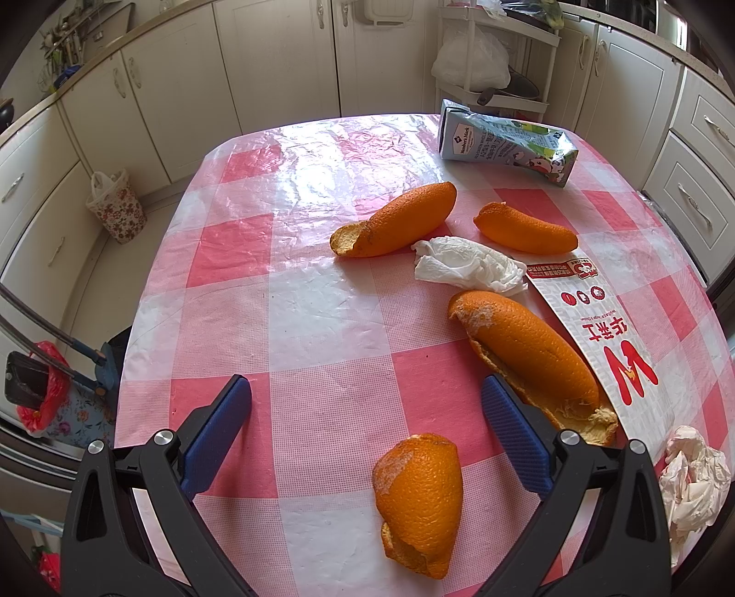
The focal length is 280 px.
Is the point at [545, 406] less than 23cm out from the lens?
yep
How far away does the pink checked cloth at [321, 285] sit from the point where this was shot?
Depth: 14.5cm.
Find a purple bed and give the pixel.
No purple bed in view, so I can't say.
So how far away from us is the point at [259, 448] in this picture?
The depth is 9.9cm.
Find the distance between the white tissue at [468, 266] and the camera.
It's 12.8cm away.
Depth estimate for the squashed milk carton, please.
That's 17.7cm.
